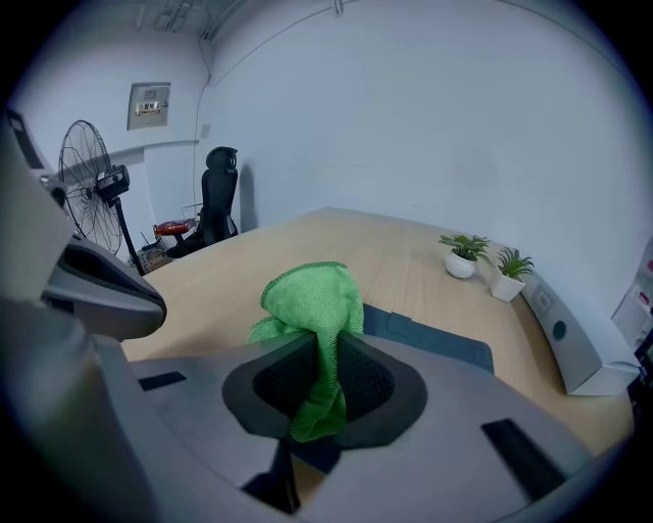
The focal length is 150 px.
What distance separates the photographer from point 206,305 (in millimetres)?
172

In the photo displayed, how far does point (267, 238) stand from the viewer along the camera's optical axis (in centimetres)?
38.7

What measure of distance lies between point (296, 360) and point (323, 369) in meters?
0.035

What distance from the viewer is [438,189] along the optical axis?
569 millimetres

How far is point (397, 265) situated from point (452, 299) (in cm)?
11.9

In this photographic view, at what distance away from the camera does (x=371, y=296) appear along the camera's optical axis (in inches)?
8.19

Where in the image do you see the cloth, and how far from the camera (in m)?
(317, 305), 0.107 m

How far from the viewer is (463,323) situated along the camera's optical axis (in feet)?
0.510

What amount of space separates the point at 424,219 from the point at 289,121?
3.409 ft

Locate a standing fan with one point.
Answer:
[91,178]

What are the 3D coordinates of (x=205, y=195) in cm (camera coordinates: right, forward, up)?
(-88.2, 90.2, 42.1)

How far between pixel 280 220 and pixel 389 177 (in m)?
0.839

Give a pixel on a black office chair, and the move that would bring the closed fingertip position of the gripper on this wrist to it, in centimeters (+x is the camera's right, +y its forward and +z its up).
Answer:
[216,194], offset (-84.3, 88.3, 50.8)

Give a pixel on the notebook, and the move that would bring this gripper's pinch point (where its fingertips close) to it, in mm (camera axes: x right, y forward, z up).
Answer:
(435,337), offset (112, 16, -29)

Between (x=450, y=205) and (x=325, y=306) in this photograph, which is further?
(x=450, y=205)

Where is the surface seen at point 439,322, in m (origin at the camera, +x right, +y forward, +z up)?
(0.142, 0.162, -0.087)

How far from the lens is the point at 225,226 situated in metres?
1.175

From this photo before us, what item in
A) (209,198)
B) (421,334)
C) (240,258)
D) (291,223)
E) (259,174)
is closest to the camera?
(421,334)

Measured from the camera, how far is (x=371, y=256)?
12.40 inches

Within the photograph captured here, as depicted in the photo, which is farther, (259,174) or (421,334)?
(259,174)

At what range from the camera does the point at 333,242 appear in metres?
0.376
